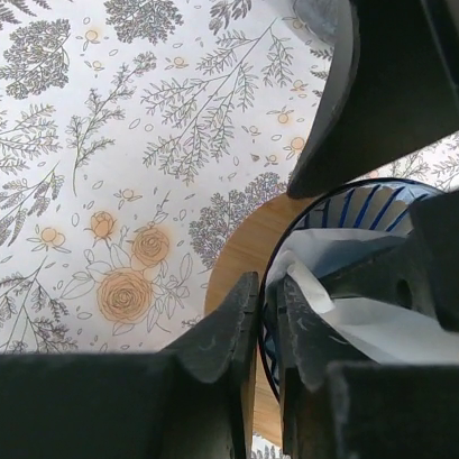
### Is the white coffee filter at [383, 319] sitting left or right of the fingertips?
right

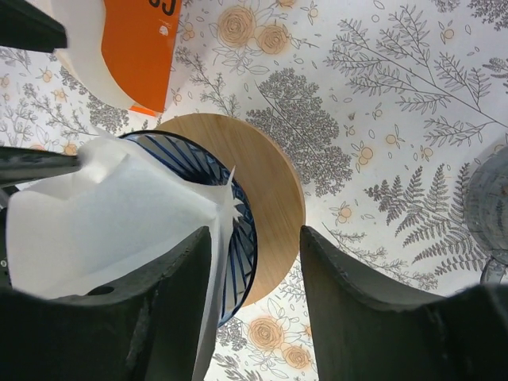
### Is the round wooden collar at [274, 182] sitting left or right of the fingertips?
right

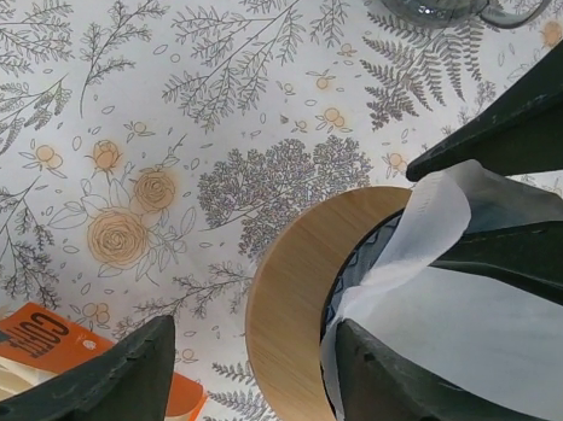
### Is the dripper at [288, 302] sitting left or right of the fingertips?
right

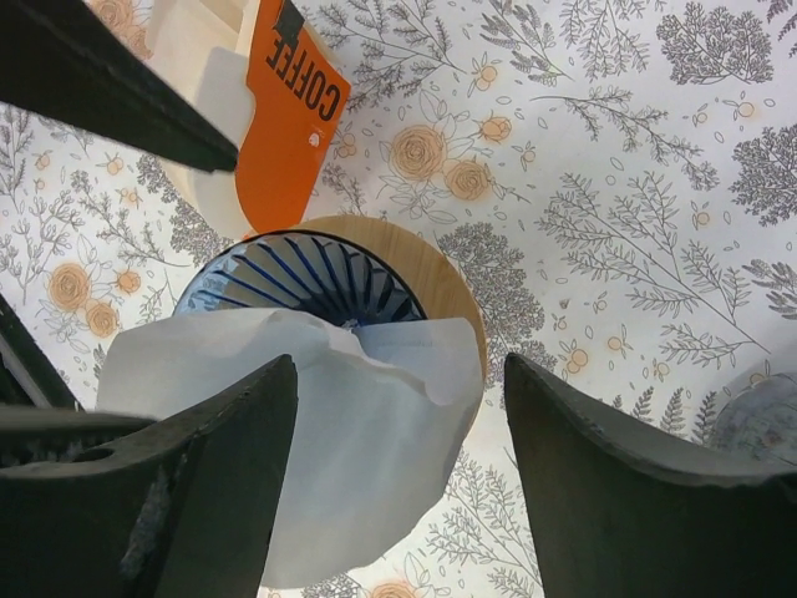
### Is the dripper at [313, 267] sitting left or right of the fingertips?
left

